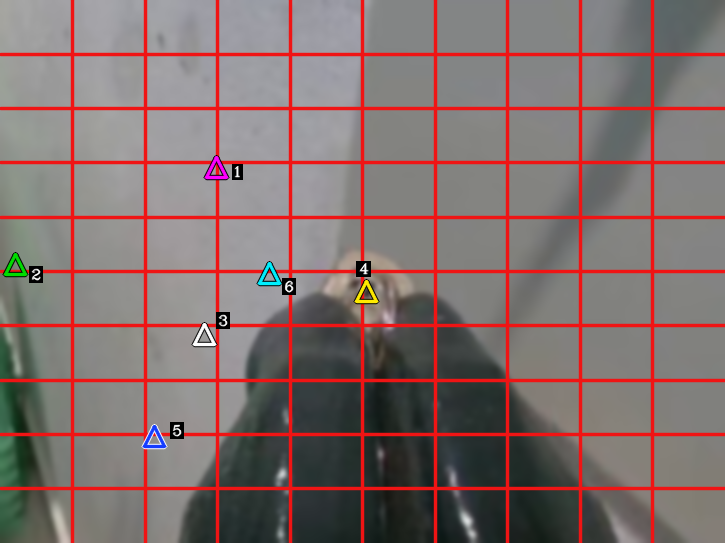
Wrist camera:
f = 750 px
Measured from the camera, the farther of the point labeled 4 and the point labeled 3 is the point labeled 3.
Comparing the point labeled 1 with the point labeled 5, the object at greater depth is the point labeled 5.
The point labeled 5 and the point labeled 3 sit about 17.2 centimeters from each other.
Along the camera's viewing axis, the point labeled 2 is 106.3 centimeters out.
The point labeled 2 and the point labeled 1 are 86.4 centimeters apart.
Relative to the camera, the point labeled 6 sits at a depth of 28.4 centimeters.
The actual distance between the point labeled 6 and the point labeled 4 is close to 18.3 centimeters.
